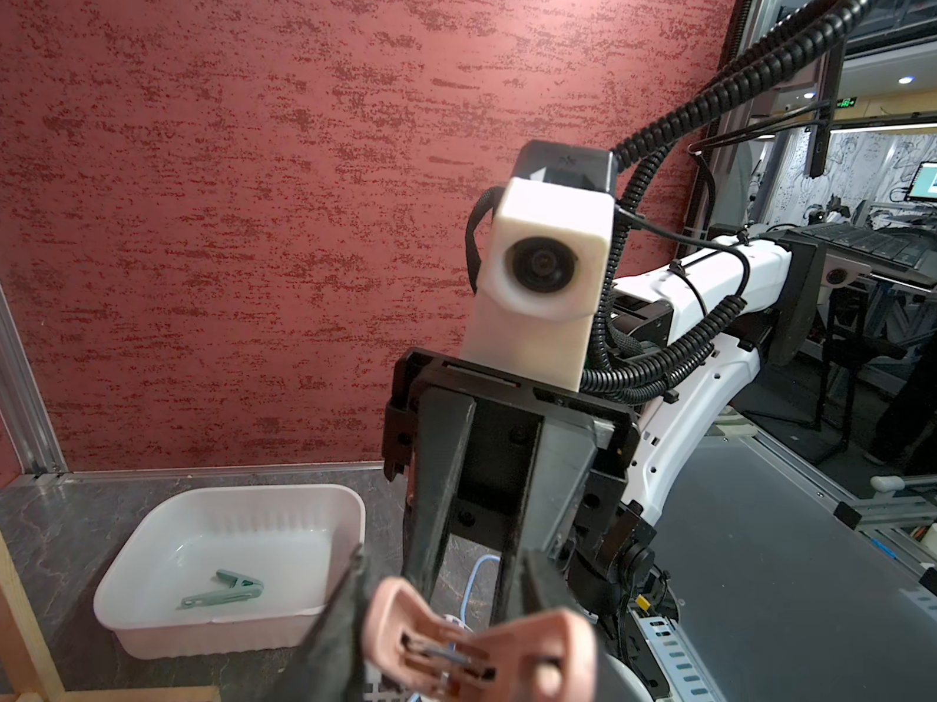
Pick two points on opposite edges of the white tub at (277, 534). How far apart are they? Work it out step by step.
True size ~ 17.3 cm
Edges: (223, 488), (236, 651)
Size in pixels = sqrt((236 - 223)**2 + (651 - 488)**2) = 164 px
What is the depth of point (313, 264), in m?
0.59
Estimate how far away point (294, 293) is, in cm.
60.0
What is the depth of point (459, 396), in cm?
14.5
